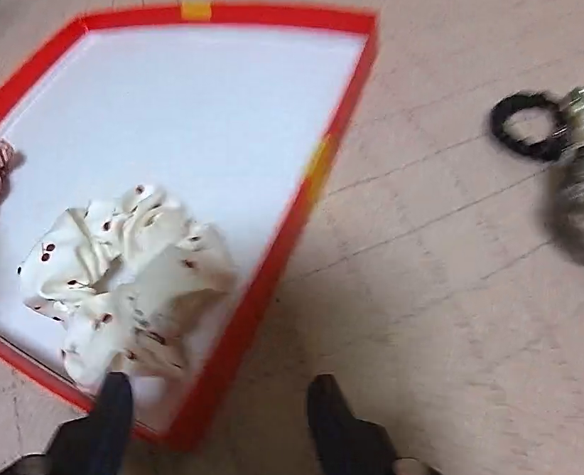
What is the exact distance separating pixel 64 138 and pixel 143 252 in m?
0.148

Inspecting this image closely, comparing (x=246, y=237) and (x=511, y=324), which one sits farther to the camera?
(x=246, y=237)

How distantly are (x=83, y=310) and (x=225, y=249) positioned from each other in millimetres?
65

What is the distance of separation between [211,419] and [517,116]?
22.6 centimetres

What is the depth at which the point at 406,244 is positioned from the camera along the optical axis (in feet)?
0.619

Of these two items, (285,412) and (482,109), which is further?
(482,109)

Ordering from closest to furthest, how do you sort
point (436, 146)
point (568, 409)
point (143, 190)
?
1. point (568, 409)
2. point (143, 190)
3. point (436, 146)

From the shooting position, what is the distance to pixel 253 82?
255 mm

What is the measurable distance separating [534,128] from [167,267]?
0.212 meters

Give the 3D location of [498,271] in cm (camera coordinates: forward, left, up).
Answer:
(17.5, -9.1, -1.3)

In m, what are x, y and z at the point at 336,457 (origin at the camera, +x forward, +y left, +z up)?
(0.085, -0.011, -0.047)

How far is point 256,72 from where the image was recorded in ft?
0.857

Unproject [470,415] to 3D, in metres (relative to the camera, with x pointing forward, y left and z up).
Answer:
(0.143, -0.069, -0.063)

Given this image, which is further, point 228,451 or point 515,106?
point 515,106

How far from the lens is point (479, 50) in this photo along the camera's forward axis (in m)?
0.261

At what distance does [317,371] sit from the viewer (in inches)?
6.33

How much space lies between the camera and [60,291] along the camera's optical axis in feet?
0.498

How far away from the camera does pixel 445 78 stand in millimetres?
248

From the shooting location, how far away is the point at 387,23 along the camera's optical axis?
0.945 ft

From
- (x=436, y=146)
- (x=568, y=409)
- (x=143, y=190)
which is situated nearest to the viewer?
(x=568, y=409)

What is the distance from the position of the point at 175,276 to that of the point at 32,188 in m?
0.158

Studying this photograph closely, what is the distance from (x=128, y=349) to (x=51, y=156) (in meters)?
0.177

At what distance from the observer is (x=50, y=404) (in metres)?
0.163
